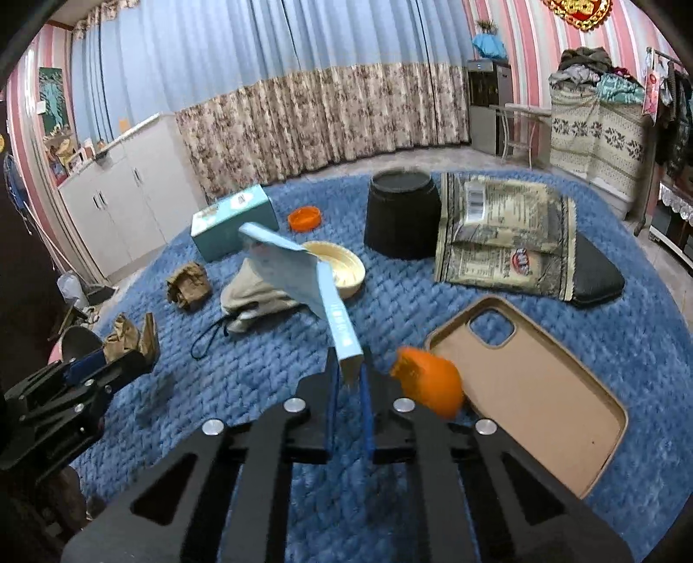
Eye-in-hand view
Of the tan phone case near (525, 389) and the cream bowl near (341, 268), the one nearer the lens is the tan phone case.
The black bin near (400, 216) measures 2.5 inches across.
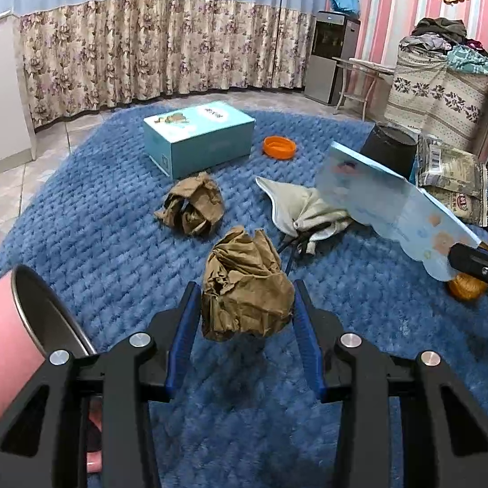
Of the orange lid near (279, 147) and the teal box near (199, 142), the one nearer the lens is the teal box.
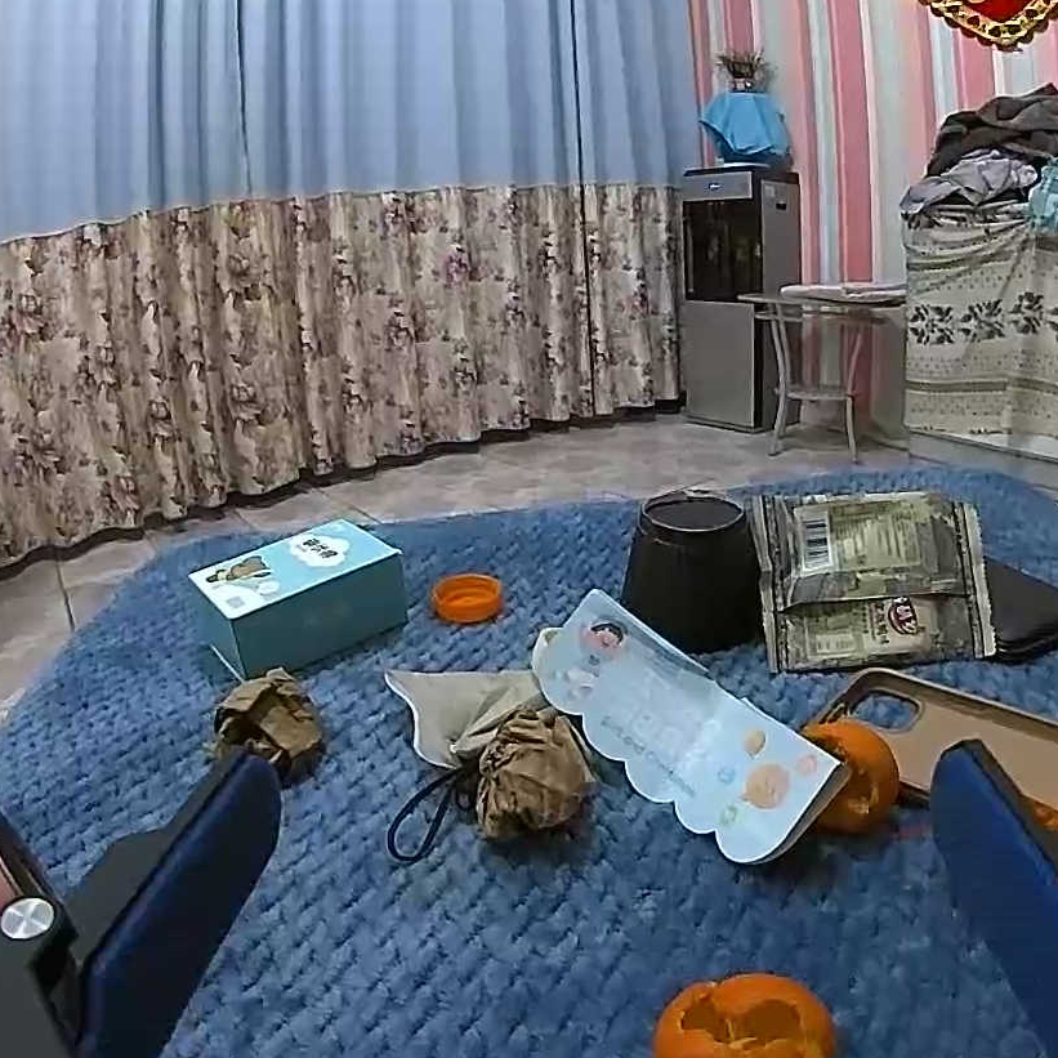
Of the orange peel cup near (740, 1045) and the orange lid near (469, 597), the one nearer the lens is the orange peel cup.
